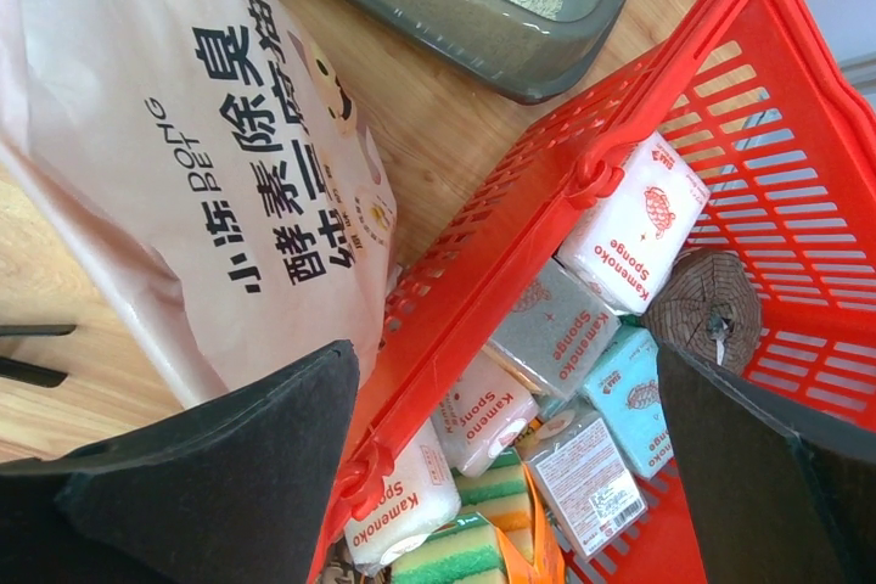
From the jaws, the printed paper litter bag at (x=187, y=151) is off to the left as seen in the photo.
The printed paper litter bag at (x=187, y=151), as compared with the red basket at (x=740, y=90), is found further to the left in the image.
Pushing the red basket at (x=740, y=90) to the printed paper litter bag at (x=187, y=151) moves it, in depth from the camera, closer
